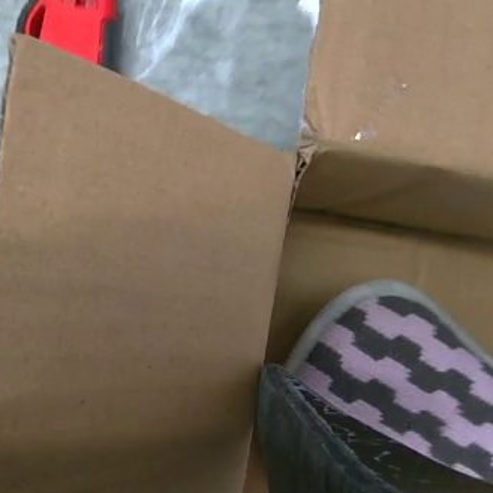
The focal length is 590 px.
Q: If this image were displayed mirrored, would the part of the box at (471, 164) show up on the right or left half?
A: left
Q: The box at (471, 164) would linger in the frame longest under a pan in which direction, left or right?
A: right
Q: Rotate the picture 90 degrees anticlockwise: which edge, top or bottom, is the red utility knife at (71, 11) now closer to?
A: bottom
